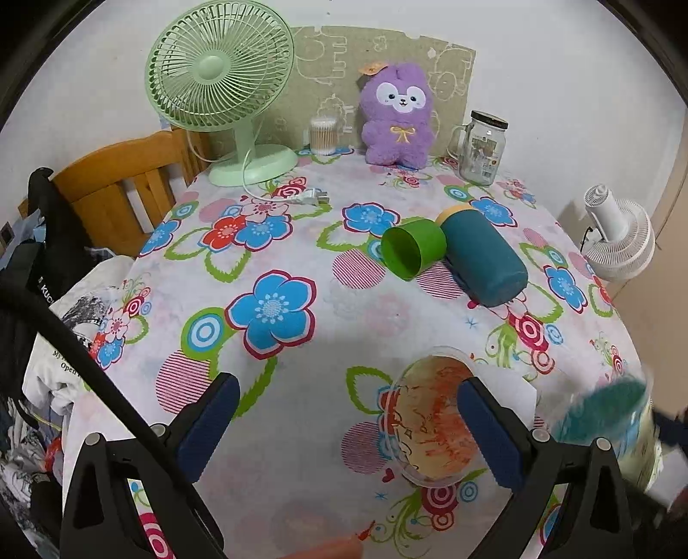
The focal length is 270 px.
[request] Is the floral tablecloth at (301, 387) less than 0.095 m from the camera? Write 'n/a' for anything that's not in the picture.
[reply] Nope
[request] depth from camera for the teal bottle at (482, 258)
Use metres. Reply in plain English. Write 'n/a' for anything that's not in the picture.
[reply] The range from the camera to the teal bottle at (482, 258) is 0.22 m.
